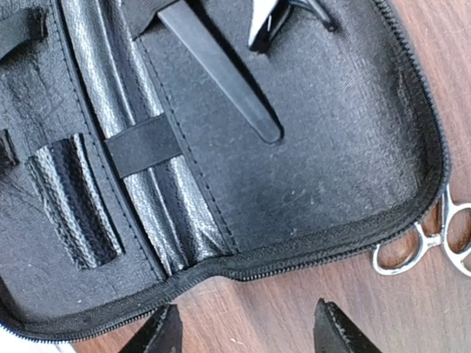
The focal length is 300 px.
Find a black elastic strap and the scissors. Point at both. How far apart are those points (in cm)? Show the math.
Black elastic strap: at (148, 144), depth ≈ 11.0 cm
Scissors: at (449, 209), depth ≈ 10.2 cm
Gap in the image plane ≈ 12.6 cm
Depth gap = 11.0 - 10.2 = 0.8 cm
Total distance = sqrt(gap in the image plane^2 + depth gap^2) = sqrt(12.6^2 + 0.8^2) = 12.6 cm
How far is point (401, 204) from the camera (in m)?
0.086
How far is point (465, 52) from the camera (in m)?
0.095
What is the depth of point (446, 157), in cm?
7.8
